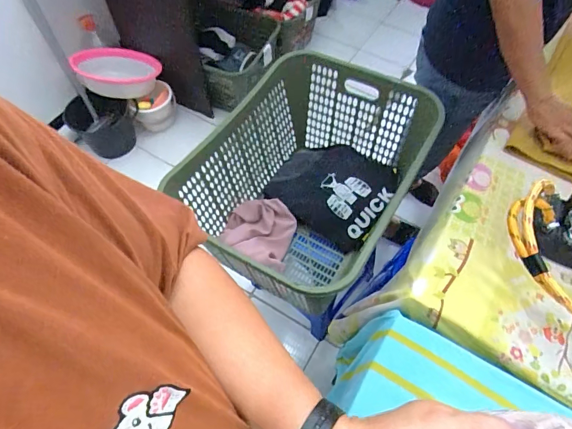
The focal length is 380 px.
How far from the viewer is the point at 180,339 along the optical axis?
0.239m

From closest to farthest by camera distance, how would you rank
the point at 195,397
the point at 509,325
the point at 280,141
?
the point at 195,397 < the point at 509,325 < the point at 280,141

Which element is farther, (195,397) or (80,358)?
(195,397)

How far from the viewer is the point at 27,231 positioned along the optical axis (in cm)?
16.1

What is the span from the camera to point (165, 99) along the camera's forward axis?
5.756 ft

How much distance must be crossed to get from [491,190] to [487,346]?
0.288 meters

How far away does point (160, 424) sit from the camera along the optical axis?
0.651 ft

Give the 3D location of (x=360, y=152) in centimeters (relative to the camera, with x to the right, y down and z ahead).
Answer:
(21.0, -17.7, 106.6)

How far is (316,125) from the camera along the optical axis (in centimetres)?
109.6

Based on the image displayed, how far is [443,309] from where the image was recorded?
0.582 meters

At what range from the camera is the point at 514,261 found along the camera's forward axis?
0.626 m

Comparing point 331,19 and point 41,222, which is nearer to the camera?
point 41,222

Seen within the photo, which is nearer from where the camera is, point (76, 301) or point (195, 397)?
point (76, 301)

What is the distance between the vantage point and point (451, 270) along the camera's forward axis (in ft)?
2.030

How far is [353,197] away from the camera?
3.155 feet

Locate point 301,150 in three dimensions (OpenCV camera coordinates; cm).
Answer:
(4.6, -19.3, 113.4)

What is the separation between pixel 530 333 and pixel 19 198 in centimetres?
65.5

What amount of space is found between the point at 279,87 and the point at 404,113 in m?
0.329

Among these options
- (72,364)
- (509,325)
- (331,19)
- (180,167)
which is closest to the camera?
(72,364)

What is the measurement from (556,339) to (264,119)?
763 millimetres

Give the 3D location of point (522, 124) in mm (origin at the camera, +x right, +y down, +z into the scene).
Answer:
(477, -182, 760)

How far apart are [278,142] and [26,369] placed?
0.976 meters

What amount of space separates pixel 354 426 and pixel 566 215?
58.2 cm
